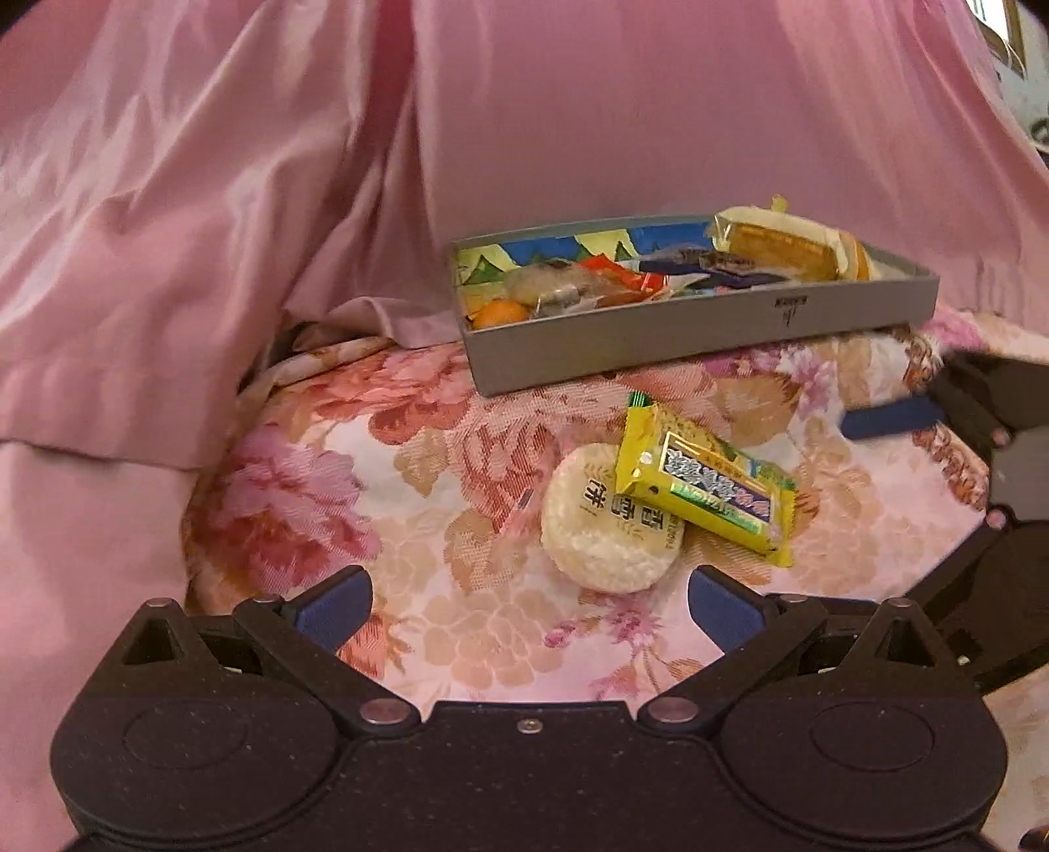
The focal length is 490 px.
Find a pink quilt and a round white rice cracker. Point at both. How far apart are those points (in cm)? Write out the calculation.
Pink quilt: pixel (380, 463), depth ~ 23.1 cm
Round white rice cracker: pixel (610, 542), depth ~ 20.9 cm
Offset across the image ~ 11.2 cm
Depth offset = 23.1 - 20.9 = 2.2 cm
Total distance = sqrt(offset across the image**2 + depth offset**2) = sqrt(11.2**2 + 2.2**2) = 11.4 cm
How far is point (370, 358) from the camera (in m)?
0.29
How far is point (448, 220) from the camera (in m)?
0.40
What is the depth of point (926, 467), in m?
0.25
